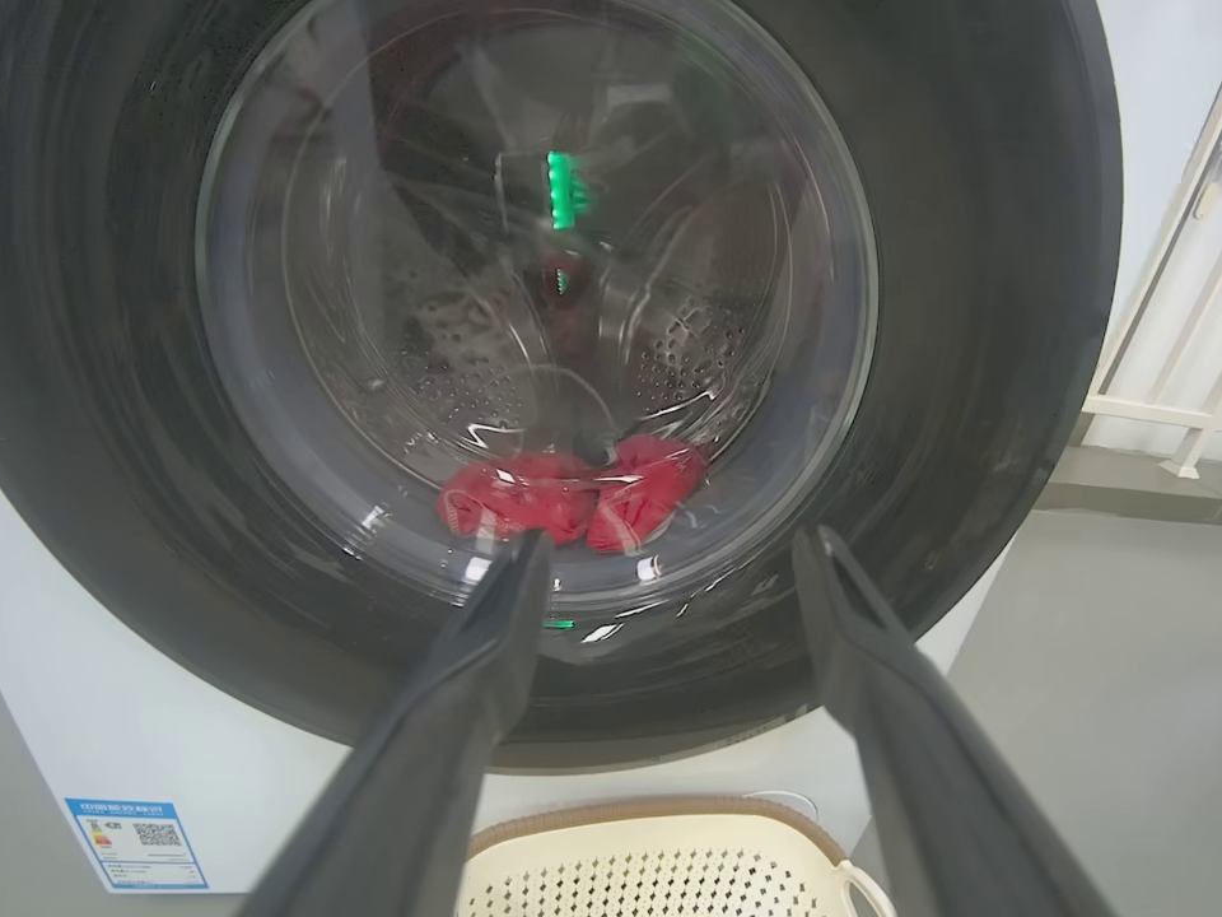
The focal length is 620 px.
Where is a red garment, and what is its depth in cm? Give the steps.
Location: (663, 462)
Edges: (611, 552), (672, 440)
Apparent size = sqrt((672 - 611)^2 + (552 - 440)^2) = 128 px
True size: about 8.3 cm
Distance from the camera = focal length * true size / apparent size = 620 * 8.3 / 128 = 40.2 cm
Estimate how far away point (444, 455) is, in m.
0.39
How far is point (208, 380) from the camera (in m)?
0.28
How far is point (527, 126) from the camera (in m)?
0.29
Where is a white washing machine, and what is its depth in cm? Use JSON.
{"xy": [312, 252], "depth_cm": 30.6}
